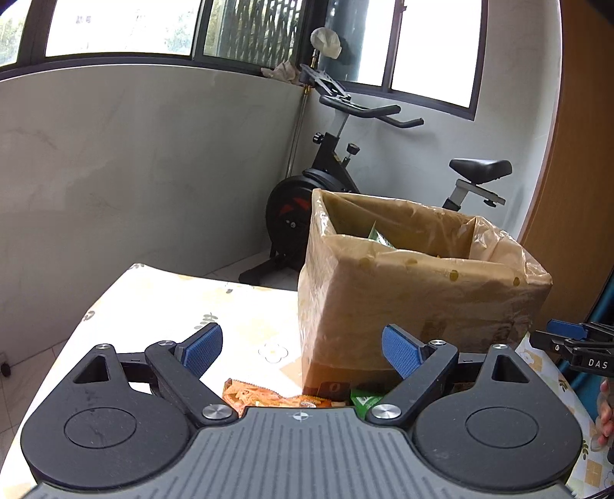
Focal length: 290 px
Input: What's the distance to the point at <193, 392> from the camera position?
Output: I'd estimate 6.6 centimetres.
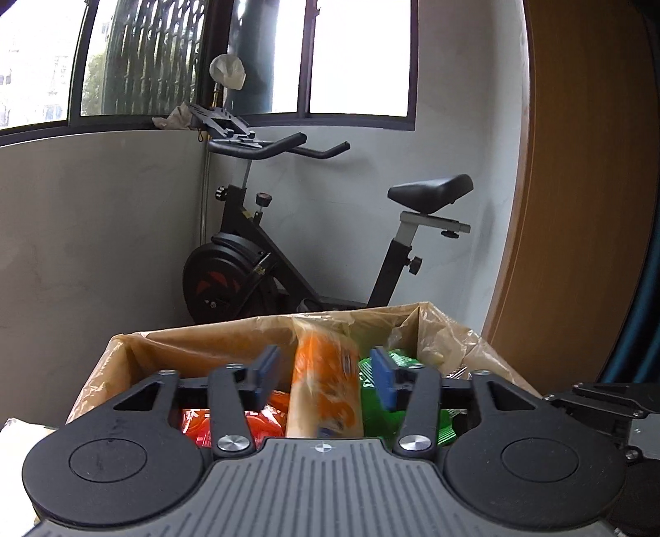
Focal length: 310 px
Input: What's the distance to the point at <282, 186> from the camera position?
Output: I'd estimate 121.1 centimetres.
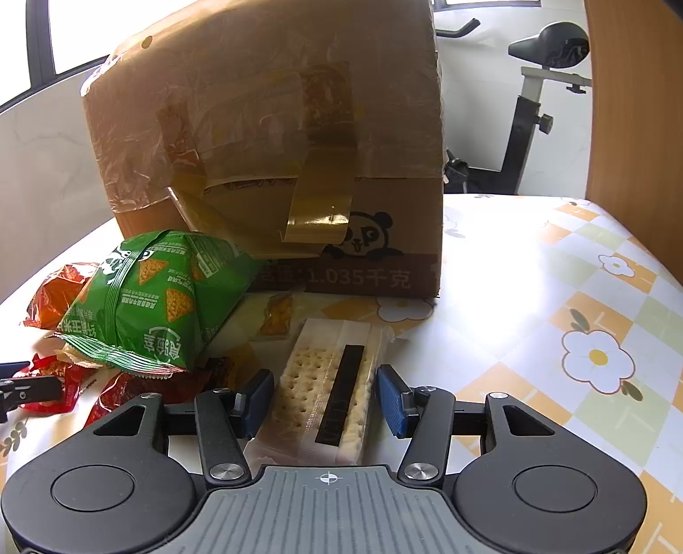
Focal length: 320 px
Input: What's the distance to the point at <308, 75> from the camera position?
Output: I'd estimate 16.0 centimetres.
